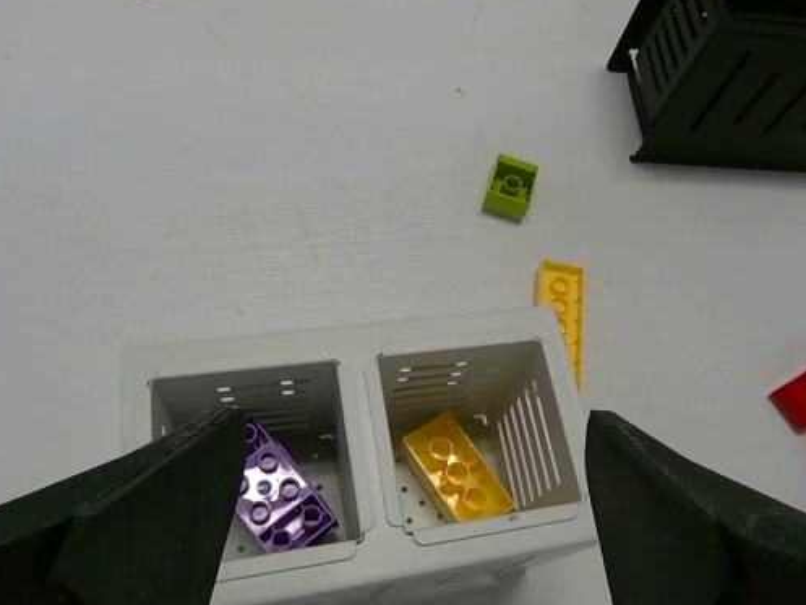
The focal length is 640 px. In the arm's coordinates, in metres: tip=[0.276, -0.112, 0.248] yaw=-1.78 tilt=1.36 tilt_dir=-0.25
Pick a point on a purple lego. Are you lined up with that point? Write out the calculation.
Purple lego: pixel (282, 511)
Where the gripper would land if it went straight down: (368, 520)
Offset right in the picture: about -0.034 m
Offset up in the picture: about 0.011 m
Picture right, in the arm's axes = (cos(yaw), sin(yaw)) = (cos(-1.78), sin(-1.78)) = (-0.208, -0.978)
Picture up, in the arm's axes = (-sin(yaw), cos(yaw)) = (0.978, -0.208)
Move = offset right * picture right + offset up * picture up = -0.034 * (-0.208, -0.978) + 0.011 * (0.978, -0.208) = (0.018, 0.031) m
Goal = tip + move = (0.276, -0.112) + (0.018, 0.031) = (0.294, -0.081) m
Length of the move = sqrt(0.018^2 + 0.031^2) = 0.036 m
Lined up (within 0.02 m)? 0.036 >= 0.02, so no
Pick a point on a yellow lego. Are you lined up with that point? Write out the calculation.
Yellow lego: pixel (445, 463)
Where the gripper would land if it went straight down: (368, 520)
Offset right in the picture: about 0.047 m
Offset up in the picture: about 0.052 m
Picture right, in the arm's axes = (cos(yaw), sin(yaw)) = (cos(-1.78), sin(-1.78)) = (-0.208, -0.978)
Picture up, in the arm's axes = (-sin(yaw), cos(yaw)) = (0.978, -0.208)
Move = offset right * picture right + offset up * picture up = 0.047 * (-0.208, -0.978) + 0.052 * (0.978, -0.208) = (0.041, -0.057) m
Goal = tip + move = (0.276, -0.112) + (0.041, -0.057) = (0.317, -0.169) m
Length of the move = sqrt(0.041^2 + (-0.057)^2) = 0.070 m
Lined up (within 0.02 m)? 0.070 >= 0.02, so no
